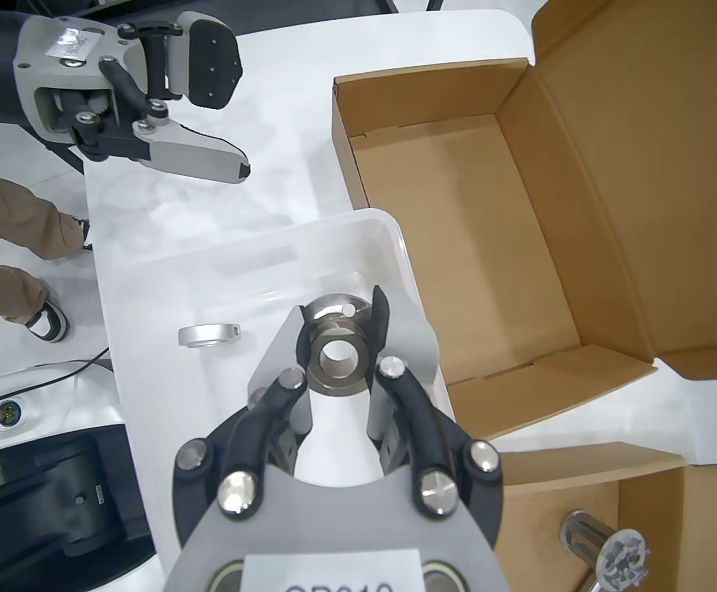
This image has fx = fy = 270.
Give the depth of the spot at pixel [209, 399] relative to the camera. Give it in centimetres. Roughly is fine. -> About 24 cm
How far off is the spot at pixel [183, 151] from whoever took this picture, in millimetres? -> About 133 mm
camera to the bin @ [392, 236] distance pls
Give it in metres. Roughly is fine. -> About 0.18 m
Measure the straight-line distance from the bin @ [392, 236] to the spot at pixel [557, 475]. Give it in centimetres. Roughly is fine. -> About 22 cm
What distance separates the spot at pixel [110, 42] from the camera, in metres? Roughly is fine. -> About 0.13 m
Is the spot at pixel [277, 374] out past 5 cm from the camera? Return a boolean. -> True
